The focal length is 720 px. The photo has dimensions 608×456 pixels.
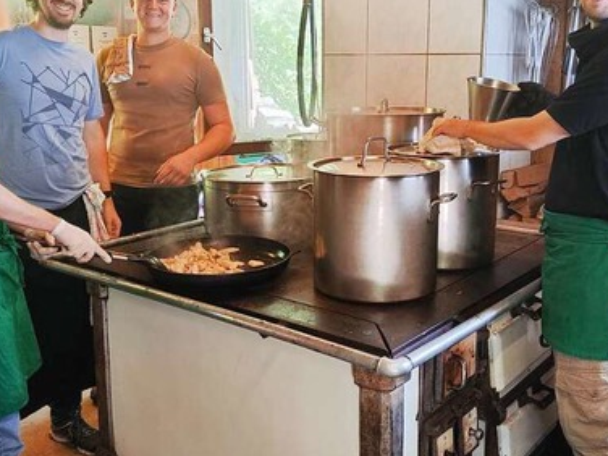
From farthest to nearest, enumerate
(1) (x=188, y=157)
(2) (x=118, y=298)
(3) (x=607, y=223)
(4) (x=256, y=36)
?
(4) (x=256, y=36) → (1) (x=188, y=157) → (2) (x=118, y=298) → (3) (x=607, y=223)

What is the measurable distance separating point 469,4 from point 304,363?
180cm

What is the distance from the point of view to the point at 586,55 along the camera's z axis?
1.88 m

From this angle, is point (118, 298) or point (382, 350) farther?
point (118, 298)

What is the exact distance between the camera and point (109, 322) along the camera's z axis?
2273 millimetres

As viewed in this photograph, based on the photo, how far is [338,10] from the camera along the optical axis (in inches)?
131

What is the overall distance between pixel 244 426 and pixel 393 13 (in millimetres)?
1976

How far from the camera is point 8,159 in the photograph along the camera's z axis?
239 cm

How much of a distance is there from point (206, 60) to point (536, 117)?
1.56 meters

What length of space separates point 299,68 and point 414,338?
6.95ft

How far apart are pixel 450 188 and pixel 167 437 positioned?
3.68 feet

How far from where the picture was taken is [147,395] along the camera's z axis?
2203 mm

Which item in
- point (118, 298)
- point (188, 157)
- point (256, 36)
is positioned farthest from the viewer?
point (256, 36)

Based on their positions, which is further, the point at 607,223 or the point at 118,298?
the point at 118,298

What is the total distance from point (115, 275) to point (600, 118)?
1391 mm

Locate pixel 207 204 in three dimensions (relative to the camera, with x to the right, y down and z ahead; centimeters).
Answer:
(-31, -8, 233)

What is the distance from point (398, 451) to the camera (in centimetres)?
168

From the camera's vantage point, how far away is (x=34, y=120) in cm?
238

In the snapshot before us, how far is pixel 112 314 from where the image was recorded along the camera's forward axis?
2.25 metres

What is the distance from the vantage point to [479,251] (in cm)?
212

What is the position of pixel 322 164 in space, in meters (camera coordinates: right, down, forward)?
(0.05, -0.17, 1.91)

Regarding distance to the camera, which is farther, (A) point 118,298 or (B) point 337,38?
(B) point 337,38

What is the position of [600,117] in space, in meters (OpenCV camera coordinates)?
(0.73, -0.27, 1.74)
